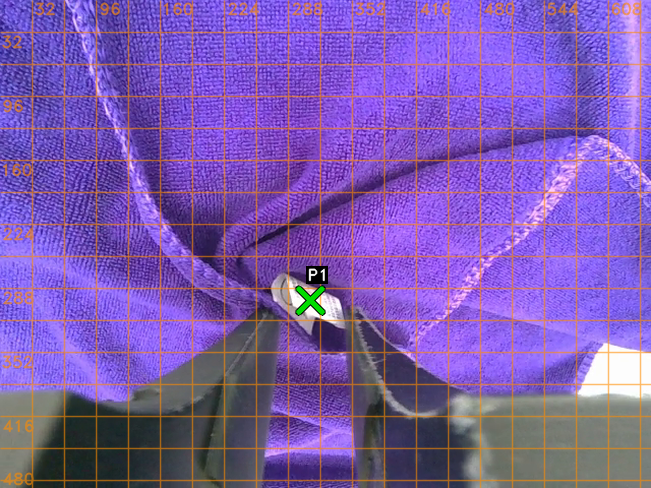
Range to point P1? about 5.3 inches
